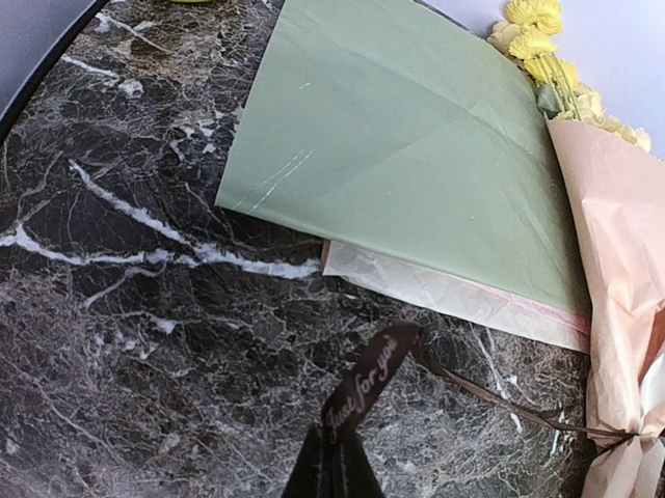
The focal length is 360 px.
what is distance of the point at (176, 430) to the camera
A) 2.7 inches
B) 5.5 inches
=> B
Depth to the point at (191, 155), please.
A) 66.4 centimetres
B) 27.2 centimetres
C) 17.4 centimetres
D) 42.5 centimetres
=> C
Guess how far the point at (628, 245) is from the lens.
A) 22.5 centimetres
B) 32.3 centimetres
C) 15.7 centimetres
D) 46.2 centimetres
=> A
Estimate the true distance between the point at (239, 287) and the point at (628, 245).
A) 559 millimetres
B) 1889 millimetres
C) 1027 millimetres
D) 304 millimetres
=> D
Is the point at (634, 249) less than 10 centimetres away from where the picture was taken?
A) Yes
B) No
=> B
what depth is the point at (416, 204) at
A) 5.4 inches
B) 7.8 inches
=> B
